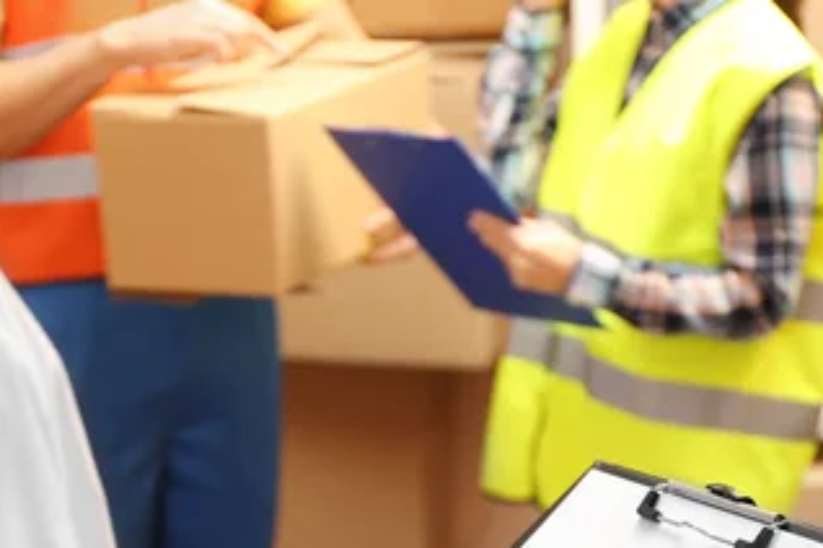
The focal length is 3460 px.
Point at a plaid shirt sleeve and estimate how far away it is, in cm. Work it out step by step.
Pixel: (744, 236)
Edge pixels: (645, 329), (821, 99)
Apparent size = sqrt((821 - 645)^2 + (329 - 99)^2) = 290 px
True size ≈ 31.0 cm
Distance = focal length * true size / apparent size = 3460 * 31.0 / 290 = 369.9 cm
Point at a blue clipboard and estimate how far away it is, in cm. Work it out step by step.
Pixel: (446, 215)
Edge pixels: (368, 130), (573, 324)
Apparent size = sqrt((573 - 368)^2 + (324 - 130)^2) = 282 px
True size ≈ 30.3 cm
Distance = focal length * true size / apparent size = 3460 * 30.3 / 282 = 371.8 cm
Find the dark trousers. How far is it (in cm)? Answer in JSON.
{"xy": [182, 492], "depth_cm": 409.5}
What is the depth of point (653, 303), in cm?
372.3
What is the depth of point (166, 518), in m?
4.121
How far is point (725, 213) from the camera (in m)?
3.727
